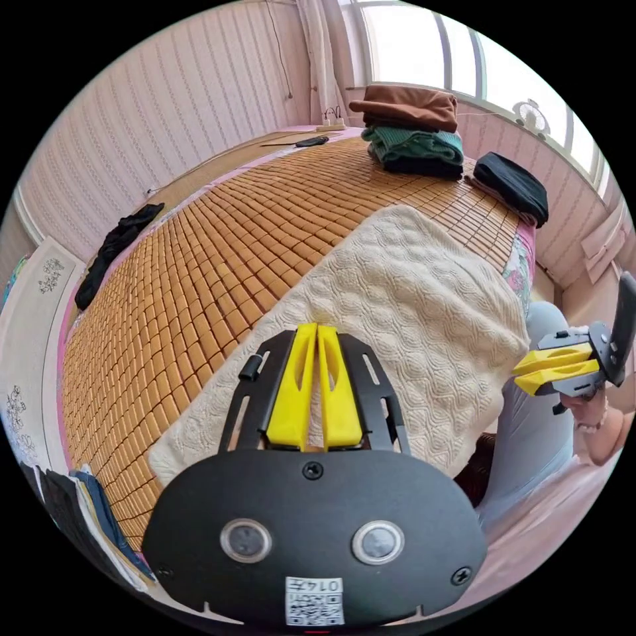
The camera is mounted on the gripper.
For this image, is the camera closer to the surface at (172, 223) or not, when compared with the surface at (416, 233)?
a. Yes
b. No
b
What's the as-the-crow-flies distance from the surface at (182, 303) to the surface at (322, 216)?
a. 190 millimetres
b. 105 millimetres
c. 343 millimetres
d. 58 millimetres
c
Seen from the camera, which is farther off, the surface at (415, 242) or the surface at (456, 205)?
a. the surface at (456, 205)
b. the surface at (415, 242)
a
